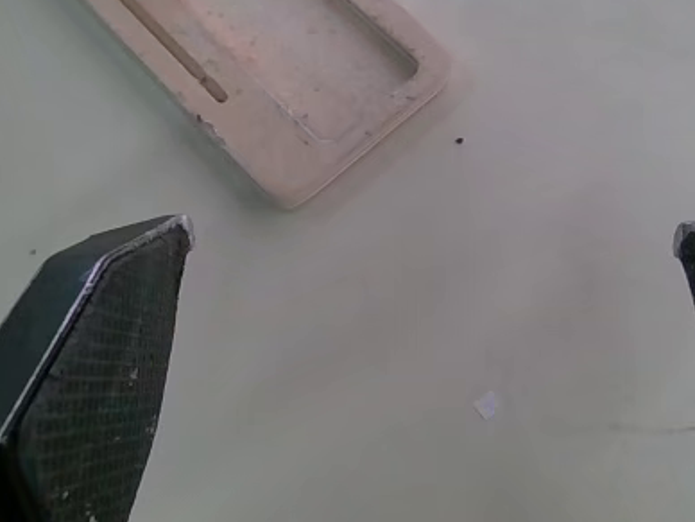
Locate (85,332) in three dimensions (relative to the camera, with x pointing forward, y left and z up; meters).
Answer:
(0.069, 0.025, -0.007)

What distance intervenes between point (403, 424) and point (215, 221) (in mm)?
66

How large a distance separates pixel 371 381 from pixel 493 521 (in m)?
0.04

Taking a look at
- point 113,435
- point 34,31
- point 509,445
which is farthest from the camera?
point 34,31

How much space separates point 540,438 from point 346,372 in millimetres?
44

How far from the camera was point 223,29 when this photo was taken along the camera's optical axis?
0.19 meters

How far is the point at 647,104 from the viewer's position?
176 mm

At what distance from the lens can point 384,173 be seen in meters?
0.17

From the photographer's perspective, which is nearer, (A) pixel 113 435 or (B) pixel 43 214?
(A) pixel 113 435

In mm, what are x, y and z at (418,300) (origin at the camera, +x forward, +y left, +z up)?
(164, -16, -9)

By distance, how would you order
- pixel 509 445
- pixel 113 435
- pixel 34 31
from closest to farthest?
pixel 113 435, pixel 509 445, pixel 34 31

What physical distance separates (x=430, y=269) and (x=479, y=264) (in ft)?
0.04

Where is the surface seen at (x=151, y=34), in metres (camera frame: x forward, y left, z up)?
(0.189, 0.053, 0.061)

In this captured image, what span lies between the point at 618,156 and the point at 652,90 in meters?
0.02

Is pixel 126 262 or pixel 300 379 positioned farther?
pixel 300 379

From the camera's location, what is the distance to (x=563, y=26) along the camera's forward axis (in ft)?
0.61

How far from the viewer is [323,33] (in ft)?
0.62

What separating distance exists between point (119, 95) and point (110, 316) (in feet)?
0.42

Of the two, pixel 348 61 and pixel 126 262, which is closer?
pixel 126 262

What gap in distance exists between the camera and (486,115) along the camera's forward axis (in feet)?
0.59

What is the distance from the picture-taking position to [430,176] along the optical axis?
17.4 centimetres

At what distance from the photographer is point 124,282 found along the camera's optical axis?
80 mm

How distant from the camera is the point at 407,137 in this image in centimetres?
17.8
